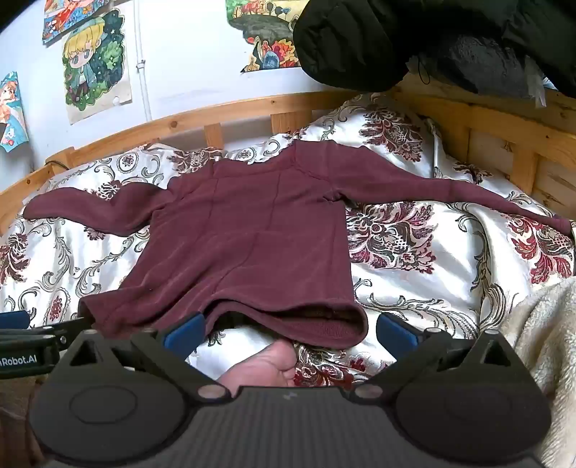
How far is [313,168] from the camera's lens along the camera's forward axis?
1.705 ft

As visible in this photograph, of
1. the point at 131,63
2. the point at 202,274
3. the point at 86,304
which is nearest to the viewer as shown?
the point at 86,304

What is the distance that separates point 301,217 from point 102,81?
2.571 ft

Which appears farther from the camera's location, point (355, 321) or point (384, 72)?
point (384, 72)

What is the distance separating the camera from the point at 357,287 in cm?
29.2

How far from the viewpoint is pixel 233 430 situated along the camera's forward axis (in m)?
0.043

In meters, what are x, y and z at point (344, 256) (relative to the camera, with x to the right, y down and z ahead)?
(0.068, 0.008, 0.337)

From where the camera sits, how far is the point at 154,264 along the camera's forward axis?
0.374 m

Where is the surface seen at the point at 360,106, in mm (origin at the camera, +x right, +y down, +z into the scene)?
(172, -357, 577)

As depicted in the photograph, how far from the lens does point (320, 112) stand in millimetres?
695

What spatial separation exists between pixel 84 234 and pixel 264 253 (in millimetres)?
391

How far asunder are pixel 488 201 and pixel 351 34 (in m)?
0.383

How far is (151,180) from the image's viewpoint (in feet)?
1.993

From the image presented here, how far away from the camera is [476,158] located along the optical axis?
0.441 metres

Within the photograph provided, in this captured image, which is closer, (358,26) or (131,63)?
(358,26)

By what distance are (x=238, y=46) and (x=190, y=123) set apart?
277 millimetres

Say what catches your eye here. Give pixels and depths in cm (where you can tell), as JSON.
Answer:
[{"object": "black padded jacket", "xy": [413, 39], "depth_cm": 35.4}, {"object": "cream fleece blanket", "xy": [540, 323]}]

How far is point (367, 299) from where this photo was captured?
27.3cm
